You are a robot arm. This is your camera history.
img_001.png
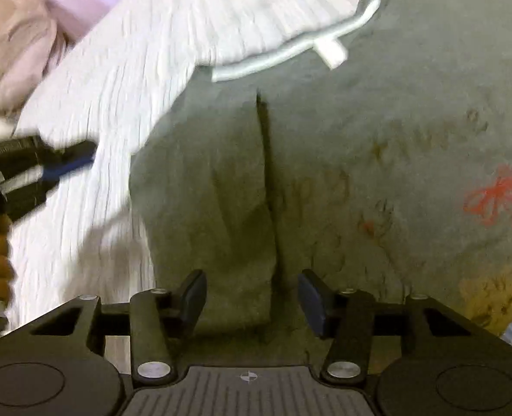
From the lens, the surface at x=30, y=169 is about 8.3 inches away.
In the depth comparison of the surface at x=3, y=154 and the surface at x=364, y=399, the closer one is the surface at x=364, y=399.
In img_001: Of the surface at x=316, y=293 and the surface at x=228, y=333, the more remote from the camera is the surface at x=228, y=333.
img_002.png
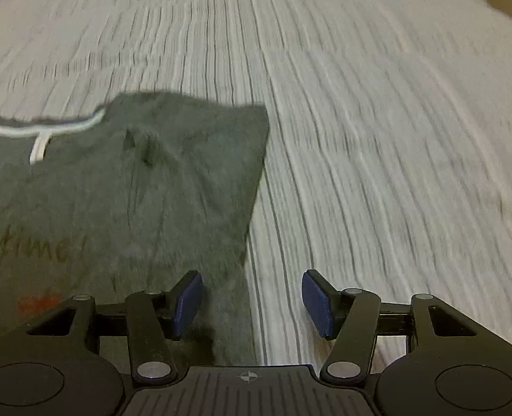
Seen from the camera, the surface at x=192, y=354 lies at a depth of 5.0 inches.
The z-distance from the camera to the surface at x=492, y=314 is 5.4 inches.
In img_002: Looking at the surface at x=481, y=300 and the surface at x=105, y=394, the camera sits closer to the surface at x=105, y=394.
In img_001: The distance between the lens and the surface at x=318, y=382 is 2.2 inches.
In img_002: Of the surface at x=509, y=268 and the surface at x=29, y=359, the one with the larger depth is the surface at x=509, y=268.
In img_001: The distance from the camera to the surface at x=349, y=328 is 2.9 inches.
